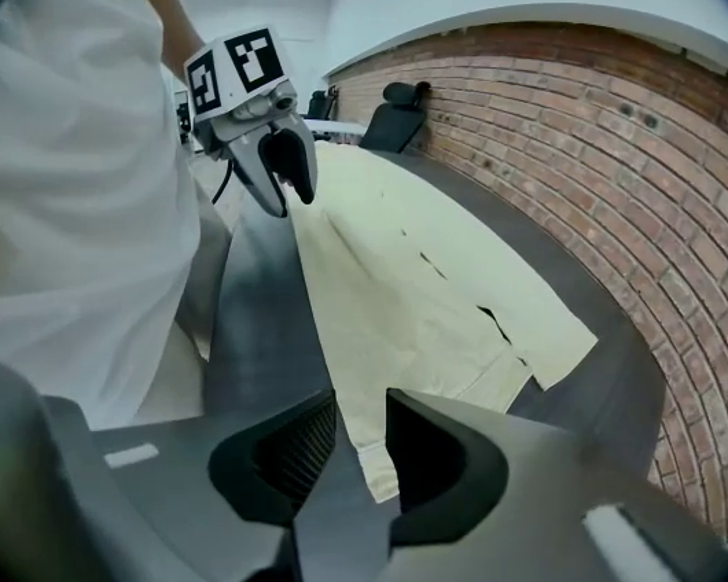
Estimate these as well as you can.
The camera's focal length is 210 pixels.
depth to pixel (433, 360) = 7in.
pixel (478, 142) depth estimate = 26in.
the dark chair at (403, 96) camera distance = 33in.
